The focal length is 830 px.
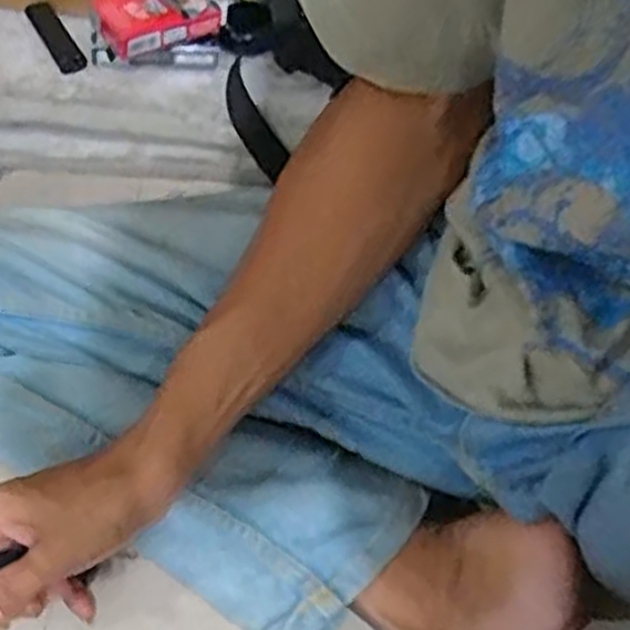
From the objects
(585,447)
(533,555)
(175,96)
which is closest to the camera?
(585,447)

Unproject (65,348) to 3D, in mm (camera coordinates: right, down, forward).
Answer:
(-145, 19, 471)

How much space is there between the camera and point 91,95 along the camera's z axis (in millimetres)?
627

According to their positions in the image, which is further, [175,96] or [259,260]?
[175,96]

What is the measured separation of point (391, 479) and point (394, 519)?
0.025 meters

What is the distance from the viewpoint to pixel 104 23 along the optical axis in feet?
2.040

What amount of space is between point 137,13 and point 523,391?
399 mm

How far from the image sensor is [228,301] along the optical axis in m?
0.432

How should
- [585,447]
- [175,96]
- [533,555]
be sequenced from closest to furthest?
[585,447], [533,555], [175,96]

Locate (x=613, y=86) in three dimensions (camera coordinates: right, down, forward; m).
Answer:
(0.099, -0.075, 0.327)

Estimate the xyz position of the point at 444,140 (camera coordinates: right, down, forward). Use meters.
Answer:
(0.060, -0.082, 0.444)

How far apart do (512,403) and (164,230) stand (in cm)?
21.8

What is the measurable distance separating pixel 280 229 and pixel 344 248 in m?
0.034

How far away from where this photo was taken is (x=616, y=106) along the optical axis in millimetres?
327

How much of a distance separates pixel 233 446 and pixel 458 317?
0.148 m

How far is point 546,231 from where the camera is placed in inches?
13.86

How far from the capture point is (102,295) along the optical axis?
0.477 metres

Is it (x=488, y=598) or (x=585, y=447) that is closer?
(x=585, y=447)

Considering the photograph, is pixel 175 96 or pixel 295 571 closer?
pixel 295 571

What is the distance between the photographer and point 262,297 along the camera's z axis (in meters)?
0.432

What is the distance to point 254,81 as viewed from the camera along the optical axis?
2.154ft

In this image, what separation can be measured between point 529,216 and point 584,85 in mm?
49

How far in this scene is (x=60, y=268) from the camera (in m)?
0.473
